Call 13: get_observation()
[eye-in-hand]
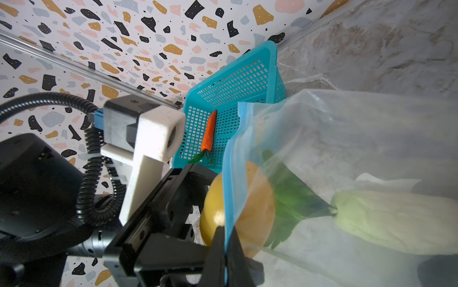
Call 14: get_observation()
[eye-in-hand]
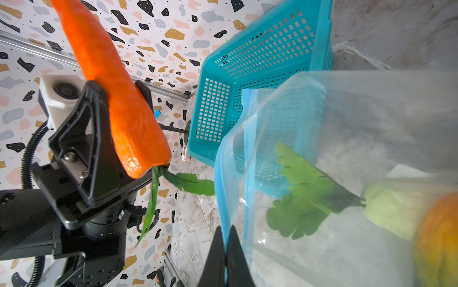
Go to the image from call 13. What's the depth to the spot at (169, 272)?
The depth is 0.097 meters.

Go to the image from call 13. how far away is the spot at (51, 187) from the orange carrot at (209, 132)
Just about 0.420 meters.

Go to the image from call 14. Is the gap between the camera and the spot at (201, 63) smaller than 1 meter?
Yes

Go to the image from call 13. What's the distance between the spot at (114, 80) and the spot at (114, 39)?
That's roughly 0.254 meters.

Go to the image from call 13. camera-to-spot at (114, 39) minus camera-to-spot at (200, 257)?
Around 0.412 meters deeper.

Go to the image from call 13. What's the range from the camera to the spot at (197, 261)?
It's about 0.096 meters away.

